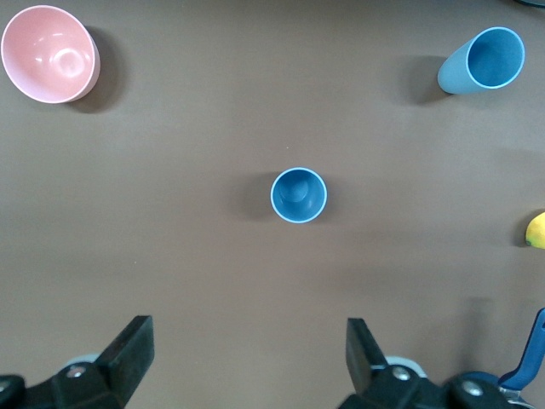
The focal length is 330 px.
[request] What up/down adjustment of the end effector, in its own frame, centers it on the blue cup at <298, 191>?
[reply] up by 3.8 centimeters
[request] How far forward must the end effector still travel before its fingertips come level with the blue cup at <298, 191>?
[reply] about 40.2 centimeters
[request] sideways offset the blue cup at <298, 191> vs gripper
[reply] right by 5.5 centimeters
